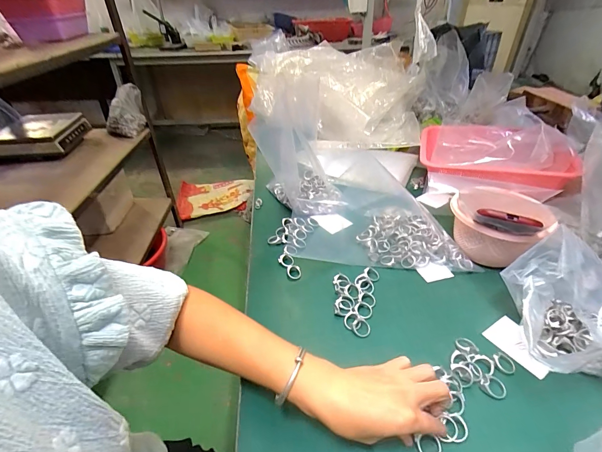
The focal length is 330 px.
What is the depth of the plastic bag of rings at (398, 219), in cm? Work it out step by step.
Edges: (304, 244), (481, 269)
Real size ≈ 37.3 cm
Apparent size = √((481 - 304)² + (269 - 244)²) = 179 px
Distance from the camera = focal length · real size / apparent size = 330 · 37.3 / 179 = 68.8 cm
